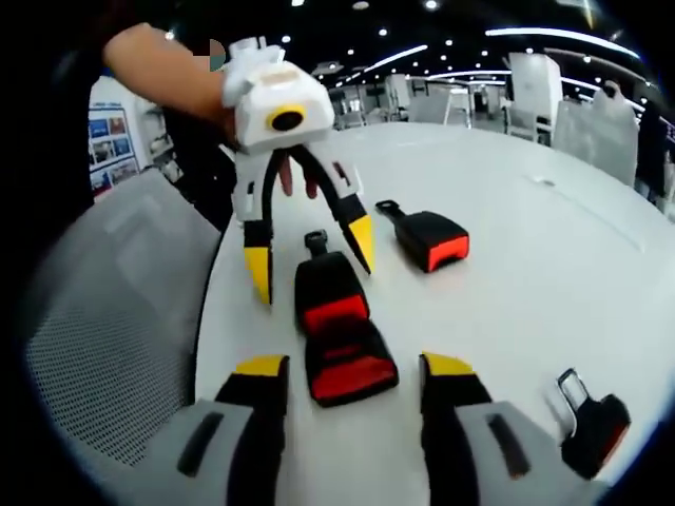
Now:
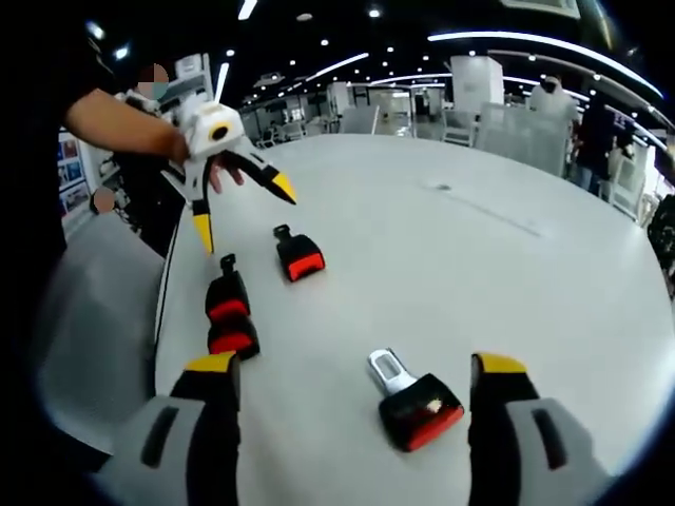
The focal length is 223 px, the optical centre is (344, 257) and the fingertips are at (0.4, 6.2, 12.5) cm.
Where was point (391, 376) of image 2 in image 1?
[579, 401]
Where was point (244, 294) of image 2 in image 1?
[359, 285]
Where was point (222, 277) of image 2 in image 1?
[312, 261]
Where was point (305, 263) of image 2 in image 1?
[448, 247]
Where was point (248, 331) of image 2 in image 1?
[376, 339]
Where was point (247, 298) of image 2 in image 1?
[363, 291]
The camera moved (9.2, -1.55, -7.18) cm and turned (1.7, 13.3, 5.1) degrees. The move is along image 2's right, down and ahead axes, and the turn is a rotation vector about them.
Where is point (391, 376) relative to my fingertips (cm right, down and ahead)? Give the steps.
In image 1: (579, 401)
Lens distortion: too large to triangulate
Estimated depth ≈ 15.7 cm
Right of the camera ≈ 3.8 cm
Down from the camera ≈ 9.5 cm
Offset = (right, down, depth) − fingertips = (3.8, 9.5, 15.7) − (0.4, 6.2, 12.5) = (3.4, 3.3, 3.2) cm
Would the fingertips close on that exact spot? no
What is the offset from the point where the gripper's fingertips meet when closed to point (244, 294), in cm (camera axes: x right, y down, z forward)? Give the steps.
In image 1: (359, 285)
Lens distortion: too large to triangulate
Estimated depth ≈ 23.7 cm
Right of the camera ≈ -11.6 cm
Down from the camera ≈ 4.3 cm
Offset = (right, down, depth) − fingertips = (-11.6, 4.3, 23.7) − (0.4, 6.2, 12.5) = (-12.0, -1.9, 11.2) cm
Would the fingertips close on that exact spot? no
